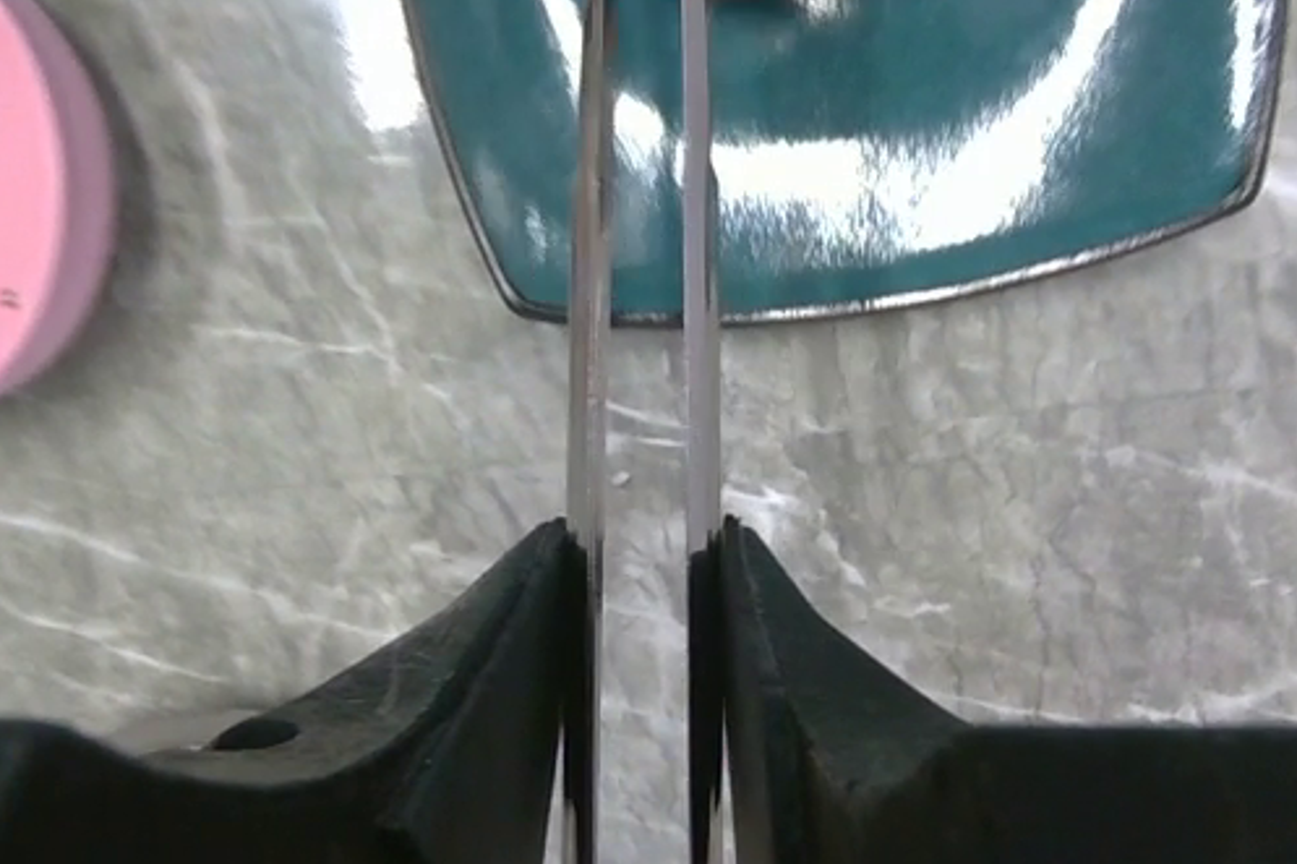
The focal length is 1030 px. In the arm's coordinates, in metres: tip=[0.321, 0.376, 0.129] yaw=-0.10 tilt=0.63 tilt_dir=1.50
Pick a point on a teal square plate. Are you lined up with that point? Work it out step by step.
Teal square plate: pixel (1034, 97)
Going straight down, the gripper lands at: (675, 381)
Offset right in the image ~ 0.080 m
Offset up in the image ~ 0.067 m
Image right, in the arm's axes = (cos(yaw), sin(yaw)) = (cos(-0.10), sin(-0.10)) = (0.995, -0.100)
Image up, in the arm's axes = (-sin(yaw), cos(yaw)) = (0.100, 0.995)
Move = offset right * image right + offset up * image up = 0.080 * (0.995, -0.100) + 0.067 * (0.100, 0.995) = (0.086, 0.059) m
Target = tip + move = (0.321, 0.376) + (0.086, 0.059) = (0.407, 0.435) m
Distance to move = sqrt(0.086**2 + 0.059**2) = 0.104 m
Lined up (within 0.02 m)? 0.104 >= 0.02, so no
